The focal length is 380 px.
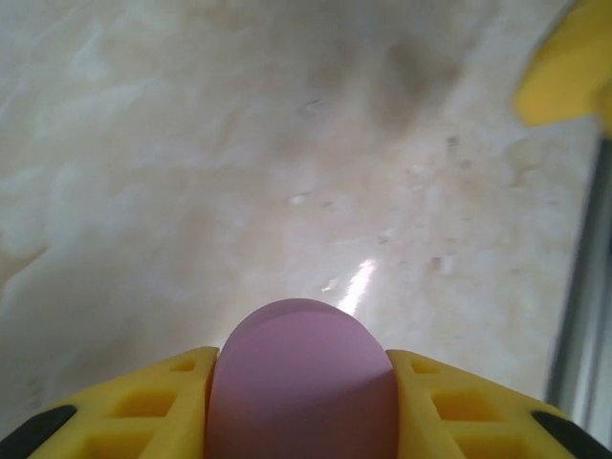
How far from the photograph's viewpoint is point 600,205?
0.992ft

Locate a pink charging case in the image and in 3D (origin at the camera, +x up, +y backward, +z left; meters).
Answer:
(298, 355), at (-0.024, -0.074, 0.000)

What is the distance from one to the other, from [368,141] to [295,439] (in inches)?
6.74

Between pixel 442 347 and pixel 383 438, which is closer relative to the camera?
pixel 383 438

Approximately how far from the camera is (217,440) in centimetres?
7.0

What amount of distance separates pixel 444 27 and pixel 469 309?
0.638ft

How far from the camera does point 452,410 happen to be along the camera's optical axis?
70 mm

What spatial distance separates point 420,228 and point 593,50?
10.8 cm

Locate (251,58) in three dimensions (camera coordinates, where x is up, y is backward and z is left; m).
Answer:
(0.088, -0.190, 0.025)

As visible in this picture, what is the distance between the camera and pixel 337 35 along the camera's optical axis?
218mm

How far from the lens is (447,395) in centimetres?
7.0

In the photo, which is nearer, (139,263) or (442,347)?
(139,263)

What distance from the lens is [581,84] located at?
0.154 metres

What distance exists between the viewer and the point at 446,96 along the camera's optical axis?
0.811 feet

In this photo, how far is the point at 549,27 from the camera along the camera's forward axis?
325mm

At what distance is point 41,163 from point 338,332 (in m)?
0.132

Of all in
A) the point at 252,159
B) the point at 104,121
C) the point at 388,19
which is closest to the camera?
the point at 104,121

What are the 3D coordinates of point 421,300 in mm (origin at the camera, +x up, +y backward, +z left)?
(-37, -204, -66)
